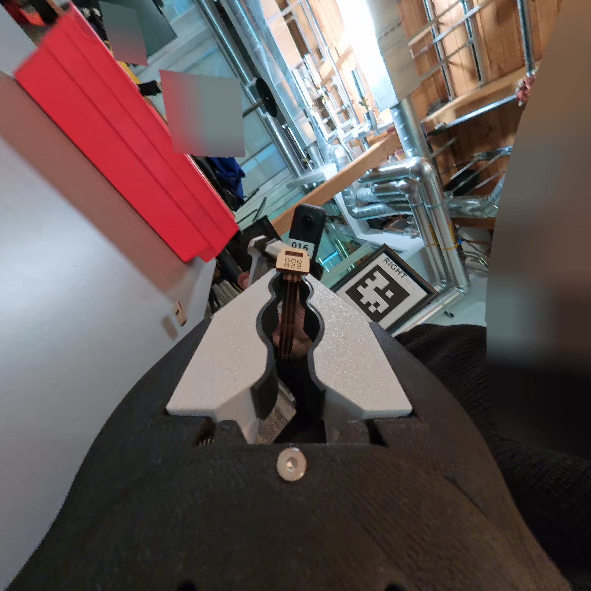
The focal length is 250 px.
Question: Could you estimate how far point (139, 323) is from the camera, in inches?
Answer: 7.6 in

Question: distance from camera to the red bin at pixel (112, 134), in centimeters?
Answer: 30.8 cm

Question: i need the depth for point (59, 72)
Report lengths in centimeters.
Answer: 27.8 cm

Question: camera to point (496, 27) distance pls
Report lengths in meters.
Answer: 2.035 m

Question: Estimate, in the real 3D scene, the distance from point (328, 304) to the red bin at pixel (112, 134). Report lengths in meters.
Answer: 0.376 m

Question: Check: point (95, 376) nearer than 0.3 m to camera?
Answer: Yes

